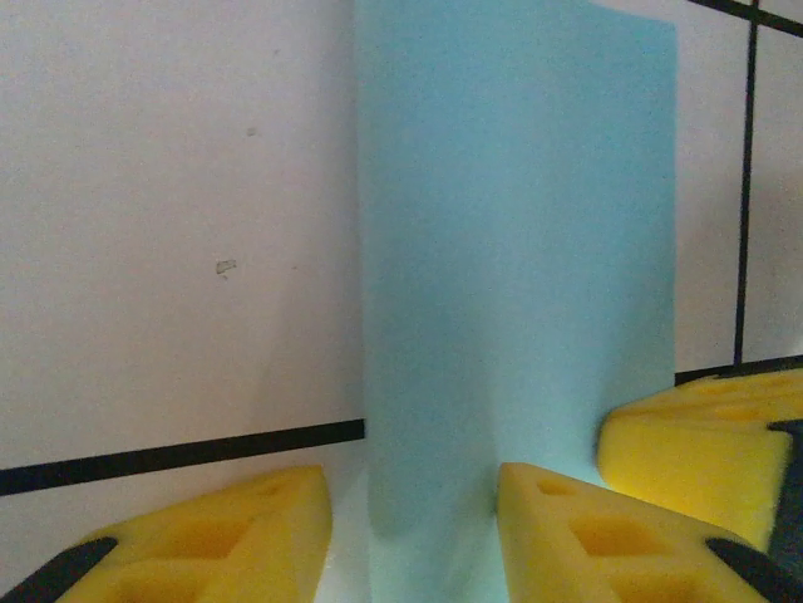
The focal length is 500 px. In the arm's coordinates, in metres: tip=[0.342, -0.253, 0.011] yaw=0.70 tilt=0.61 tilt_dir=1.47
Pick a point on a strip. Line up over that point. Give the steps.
Strip: at (40, 474)
Going straight down, the gripper lands at: (396, 476)
Offset right in the picture ≈ -0.059 m
Offset up in the picture ≈ 0.009 m
Picture right, in the arm's axes = (cos(yaw), sin(yaw)) = (cos(0.70), sin(0.70)) = (0.765, 0.644)
Picture up, in the arm's axes = (-sin(yaw), cos(yaw)) = (-0.644, 0.765)
Move = offset right · picture right + offset up · picture up = -0.059 · (0.765, 0.644) + 0.009 · (-0.644, 0.765) = (-0.051, -0.031) m
Target = tip + move = (0.342, -0.253) + (-0.051, -0.031) = (0.291, -0.284) m
Length of the move = √((-0.051)² + (-0.031)²) = 0.060 m
Lined up already (within 0.02 m)? 0.060 ≥ 0.02, so no
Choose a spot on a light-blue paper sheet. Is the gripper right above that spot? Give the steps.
Light-blue paper sheet: at (517, 119)
Going straight down, the gripper lands at: (396, 476)
Offset right in the picture ≈ 0.029 m
Offset up in the picture ≈ 0.073 m
Picture right, in the arm's axes = (cos(yaw), sin(yaw)) = (cos(0.70), sin(0.70)) = (0.765, 0.644)
Picture up, in the arm's axes = (-sin(yaw), cos(yaw)) = (-0.644, 0.765)
Move = offset right · picture right + offset up · picture up = 0.029 · (0.765, 0.644) + 0.073 · (-0.644, 0.765) = (-0.025, 0.075) m
Target = tip + move = (0.342, -0.253) + (-0.025, 0.075) = (0.317, -0.178) m
Length of the move = √((-0.025)² + 0.075²) = 0.079 m
Lined up (within 0.02 m)? 0.079 ≥ 0.02, so no
